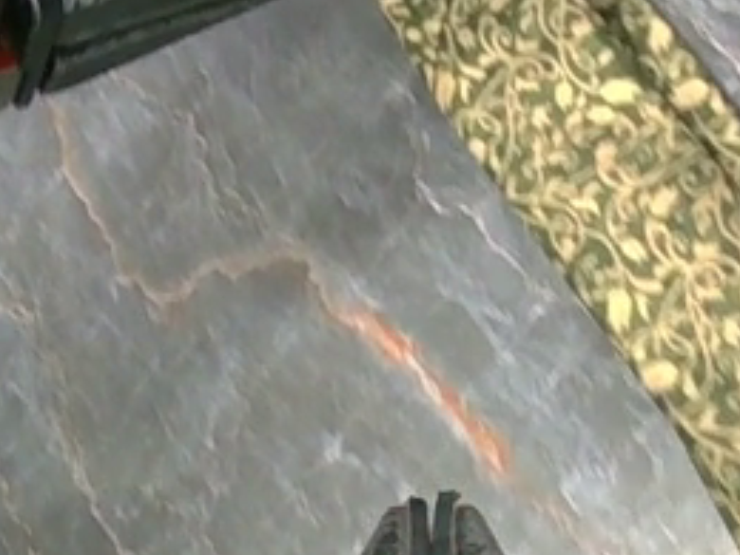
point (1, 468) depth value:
32 cm
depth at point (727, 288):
21 cm
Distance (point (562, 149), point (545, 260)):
2 cm
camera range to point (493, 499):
23 cm
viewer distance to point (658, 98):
23 cm
